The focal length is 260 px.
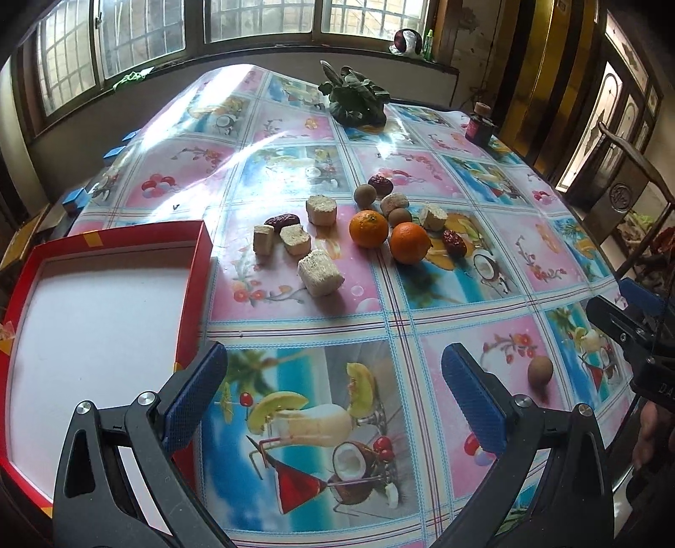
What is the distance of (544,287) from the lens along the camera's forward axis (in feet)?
0.71

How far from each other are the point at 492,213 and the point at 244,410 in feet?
1.12

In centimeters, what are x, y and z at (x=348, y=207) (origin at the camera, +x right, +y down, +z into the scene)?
(1.4, -6.9, 25.9)

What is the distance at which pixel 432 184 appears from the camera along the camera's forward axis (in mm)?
305

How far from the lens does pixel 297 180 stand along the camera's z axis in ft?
0.93

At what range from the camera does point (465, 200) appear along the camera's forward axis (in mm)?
295

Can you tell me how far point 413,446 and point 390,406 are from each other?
0.03m

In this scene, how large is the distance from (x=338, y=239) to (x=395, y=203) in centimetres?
6.6

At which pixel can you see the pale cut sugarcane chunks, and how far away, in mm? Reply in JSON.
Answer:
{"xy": [319, 273], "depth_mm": 176}

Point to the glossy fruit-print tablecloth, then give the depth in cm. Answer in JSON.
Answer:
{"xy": [295, 160], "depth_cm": 31.3}

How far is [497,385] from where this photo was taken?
7.3 centimetres

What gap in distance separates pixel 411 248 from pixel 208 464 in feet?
0.70

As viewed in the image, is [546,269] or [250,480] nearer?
[250,480]

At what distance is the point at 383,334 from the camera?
177 mm

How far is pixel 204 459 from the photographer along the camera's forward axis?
114mm

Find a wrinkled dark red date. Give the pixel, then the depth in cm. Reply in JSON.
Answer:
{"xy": [454, 243], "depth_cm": 22.3}

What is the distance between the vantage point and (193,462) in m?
0.11

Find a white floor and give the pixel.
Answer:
(112, 330)

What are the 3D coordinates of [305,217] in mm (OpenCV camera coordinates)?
(-28, -56, 246)

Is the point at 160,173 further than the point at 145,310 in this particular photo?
Yes

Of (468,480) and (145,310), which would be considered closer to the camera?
(468,480)
